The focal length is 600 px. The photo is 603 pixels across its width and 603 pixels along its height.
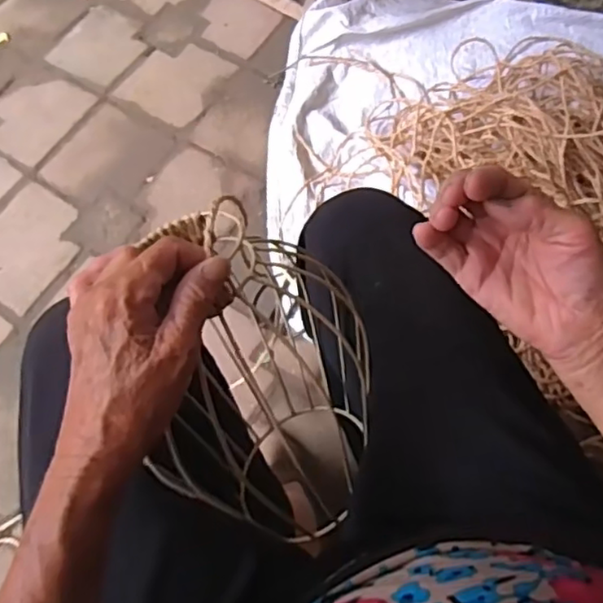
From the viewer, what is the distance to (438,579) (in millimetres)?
342

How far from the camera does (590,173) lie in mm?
875

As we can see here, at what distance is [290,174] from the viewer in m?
1.020

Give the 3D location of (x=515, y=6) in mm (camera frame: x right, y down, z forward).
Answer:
(443, -608, 1110)

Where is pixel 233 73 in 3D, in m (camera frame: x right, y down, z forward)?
(-0.137, -0.470, 1.174)

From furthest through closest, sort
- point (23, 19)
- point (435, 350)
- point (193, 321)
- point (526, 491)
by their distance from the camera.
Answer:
point (23, 19) → point (435, 350) → point (526, 491) → point (193, 321)

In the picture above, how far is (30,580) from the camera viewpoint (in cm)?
31.9

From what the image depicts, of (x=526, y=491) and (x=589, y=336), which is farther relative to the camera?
(x=526, y=491)

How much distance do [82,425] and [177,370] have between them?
0.050 m

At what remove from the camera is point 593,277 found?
1.112 feet

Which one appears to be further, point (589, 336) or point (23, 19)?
point (23, 19)

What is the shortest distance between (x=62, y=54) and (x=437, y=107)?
82.7cm

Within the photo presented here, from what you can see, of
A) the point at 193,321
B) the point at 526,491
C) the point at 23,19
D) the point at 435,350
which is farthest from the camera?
the point at 23,19

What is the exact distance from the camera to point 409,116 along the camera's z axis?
3.494ft

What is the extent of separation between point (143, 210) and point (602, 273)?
0.887 meters

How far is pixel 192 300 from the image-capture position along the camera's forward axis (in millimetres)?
349

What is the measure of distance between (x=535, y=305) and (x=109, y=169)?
37.75 inches

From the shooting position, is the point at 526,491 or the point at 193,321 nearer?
the point at 193,321

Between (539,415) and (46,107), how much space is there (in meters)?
1.133

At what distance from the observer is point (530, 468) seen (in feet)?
1.384

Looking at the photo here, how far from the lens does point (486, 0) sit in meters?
1.129

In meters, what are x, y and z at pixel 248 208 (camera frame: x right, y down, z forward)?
(-0.090, -0.174, 1.070)

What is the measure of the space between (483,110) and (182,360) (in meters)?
0.801
